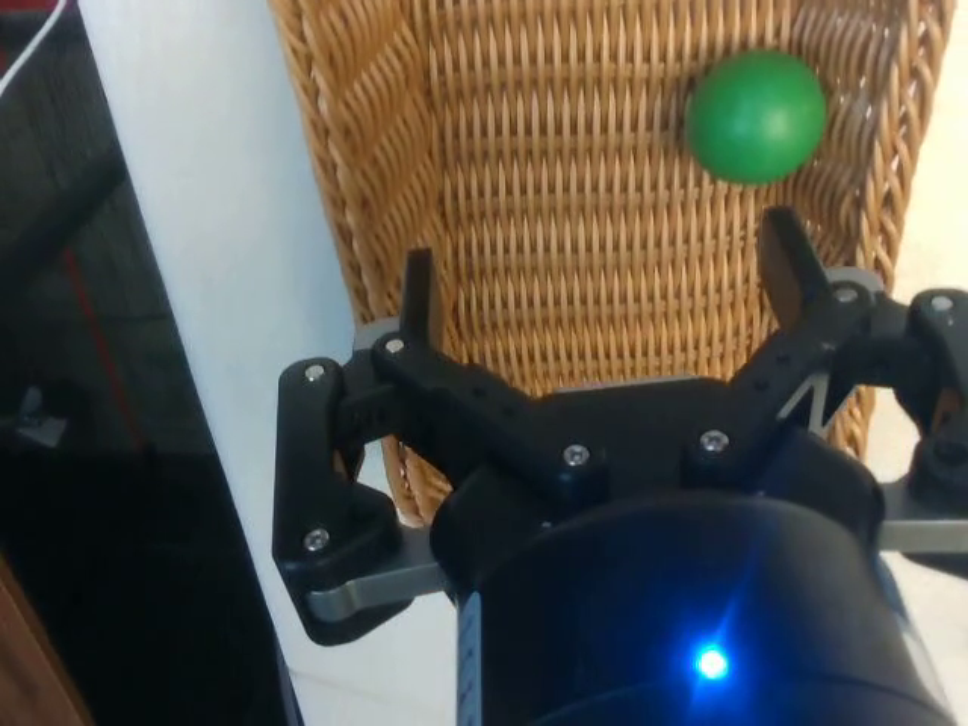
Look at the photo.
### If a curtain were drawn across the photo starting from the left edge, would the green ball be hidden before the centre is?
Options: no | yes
no

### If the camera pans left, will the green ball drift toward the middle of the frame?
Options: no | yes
no

